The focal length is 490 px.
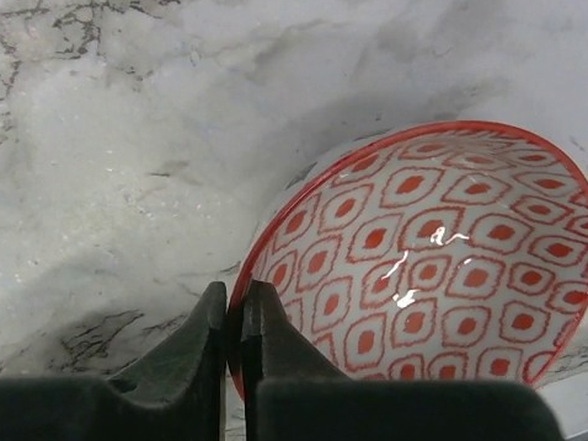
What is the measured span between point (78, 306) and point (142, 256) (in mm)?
37

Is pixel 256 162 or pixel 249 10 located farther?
pixel 256 162

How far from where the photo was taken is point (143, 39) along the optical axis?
0.151m

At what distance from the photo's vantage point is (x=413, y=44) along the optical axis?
6.54 inches

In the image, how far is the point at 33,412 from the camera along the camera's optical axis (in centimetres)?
3.1

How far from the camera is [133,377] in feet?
0.244

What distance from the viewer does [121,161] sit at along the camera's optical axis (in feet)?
0.552

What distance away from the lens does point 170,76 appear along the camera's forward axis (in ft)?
0.517

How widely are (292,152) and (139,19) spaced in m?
0.067

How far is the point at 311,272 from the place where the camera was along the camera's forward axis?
18.3cm

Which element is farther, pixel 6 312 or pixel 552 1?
pixel 6 312

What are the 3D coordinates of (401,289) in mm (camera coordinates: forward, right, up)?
(195, 43, -27)

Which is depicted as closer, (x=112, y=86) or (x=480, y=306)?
(x=112, y=86)

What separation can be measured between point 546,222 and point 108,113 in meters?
0.161

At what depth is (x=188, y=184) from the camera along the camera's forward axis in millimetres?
177

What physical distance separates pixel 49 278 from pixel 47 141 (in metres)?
0.058

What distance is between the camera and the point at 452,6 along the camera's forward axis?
0.532 ft

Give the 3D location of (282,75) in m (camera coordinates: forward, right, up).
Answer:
(0.164, -0.004, 0.049)

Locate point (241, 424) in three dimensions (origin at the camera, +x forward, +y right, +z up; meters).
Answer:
(0.044, -0.005, -0.019)

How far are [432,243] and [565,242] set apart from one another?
4.7 cm

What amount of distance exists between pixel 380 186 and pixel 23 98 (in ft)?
0.413
